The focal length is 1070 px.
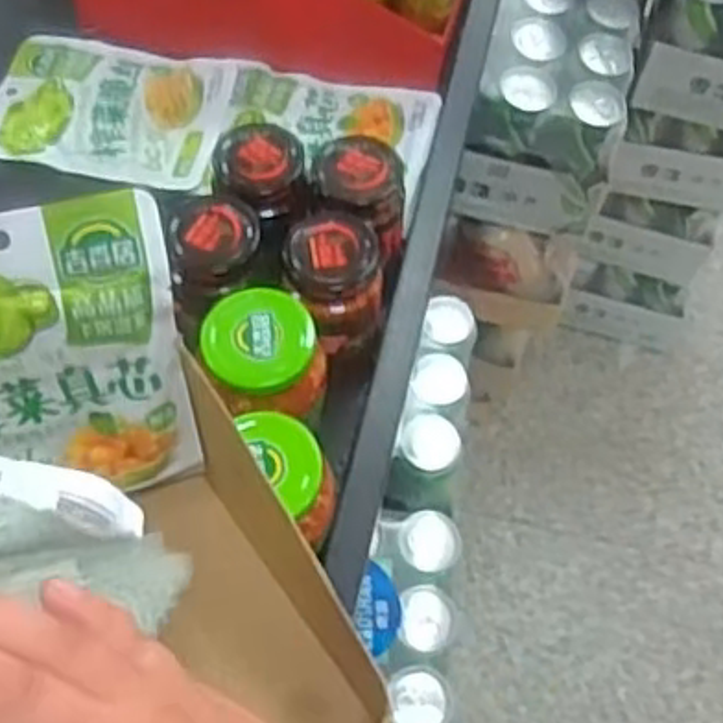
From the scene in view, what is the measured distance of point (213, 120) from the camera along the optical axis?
79.9 cm

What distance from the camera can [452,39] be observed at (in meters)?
0.77

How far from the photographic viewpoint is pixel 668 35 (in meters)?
1.06

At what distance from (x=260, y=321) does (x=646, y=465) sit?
1.00 m

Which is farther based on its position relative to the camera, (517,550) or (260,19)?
(517,550)

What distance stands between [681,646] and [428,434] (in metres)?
0.59

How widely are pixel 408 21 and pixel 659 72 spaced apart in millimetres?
440

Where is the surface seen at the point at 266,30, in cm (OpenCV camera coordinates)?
(-7.2, -25.1, 79.2)

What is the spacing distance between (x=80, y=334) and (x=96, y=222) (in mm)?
53

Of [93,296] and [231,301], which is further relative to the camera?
[231,301]

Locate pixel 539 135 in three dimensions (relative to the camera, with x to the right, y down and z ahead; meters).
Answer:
(0.162, -0.206, 0.961)

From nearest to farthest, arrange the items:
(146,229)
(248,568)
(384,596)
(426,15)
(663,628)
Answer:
(146,229) < (248,568) < (426,15) < (384,596) < (663,628)

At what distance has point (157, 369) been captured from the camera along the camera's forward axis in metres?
0.50

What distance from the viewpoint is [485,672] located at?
4.459 ft

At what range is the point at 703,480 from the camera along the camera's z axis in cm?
148.8

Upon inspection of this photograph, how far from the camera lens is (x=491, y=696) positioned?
4.417ft

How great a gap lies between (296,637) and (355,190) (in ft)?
0.90

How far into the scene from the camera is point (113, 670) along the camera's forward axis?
13.21 inches

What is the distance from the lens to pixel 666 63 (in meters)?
1.08

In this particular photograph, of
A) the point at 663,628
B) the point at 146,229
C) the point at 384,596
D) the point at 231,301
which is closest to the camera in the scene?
the point at 146,229

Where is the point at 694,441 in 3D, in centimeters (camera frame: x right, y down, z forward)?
(46.3, 11.0, 151.0)

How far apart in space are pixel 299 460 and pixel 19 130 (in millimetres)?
384

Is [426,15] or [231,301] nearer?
[231,301]
